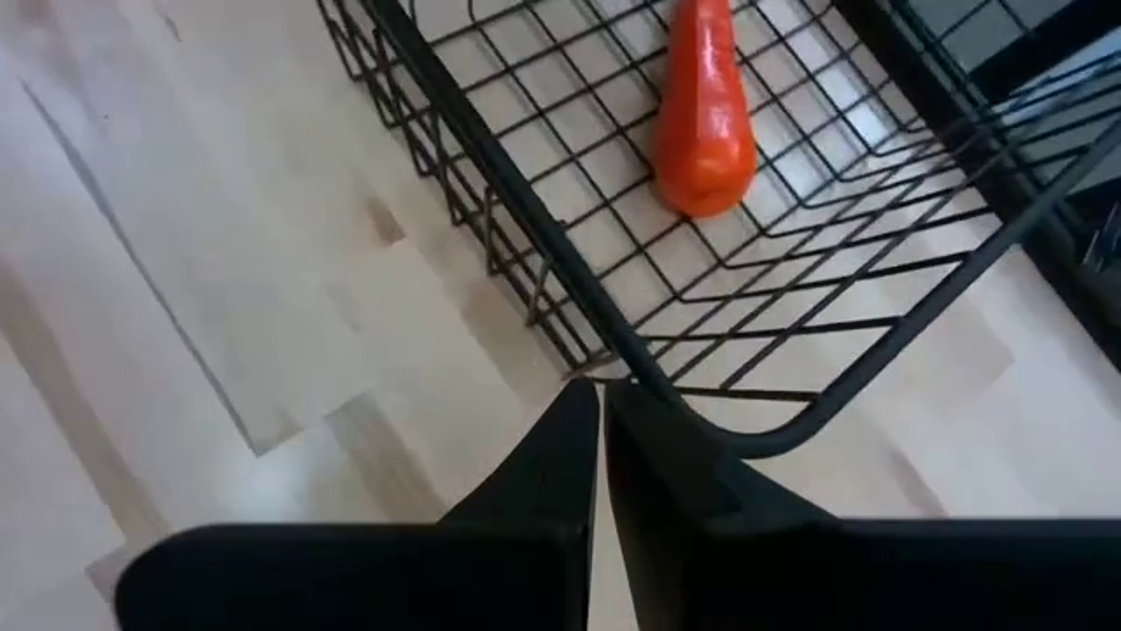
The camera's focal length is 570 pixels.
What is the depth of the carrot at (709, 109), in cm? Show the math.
Actual size ≈ 3.7 cm
Edge pixels: (659, 109), (748, 109)
Size in the image = 748 − 659 = 89 px
Distance from the camera = focal length × actual size ÷ size in the image = 570 × 3.7 ÷ 89 = 23.7 cm
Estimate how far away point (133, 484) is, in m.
0.188
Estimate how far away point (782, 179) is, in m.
0.281
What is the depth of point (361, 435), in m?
0.208
